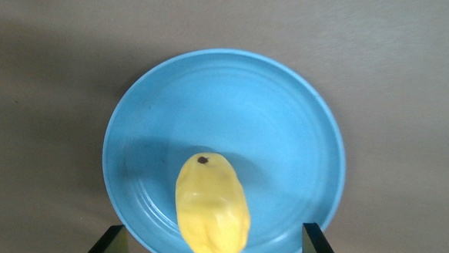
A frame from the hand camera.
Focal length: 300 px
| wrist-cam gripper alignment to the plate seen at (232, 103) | 0.9 cm right and 6.7 cm up |
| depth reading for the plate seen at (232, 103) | 24.6 cm |
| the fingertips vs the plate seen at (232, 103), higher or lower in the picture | lower |
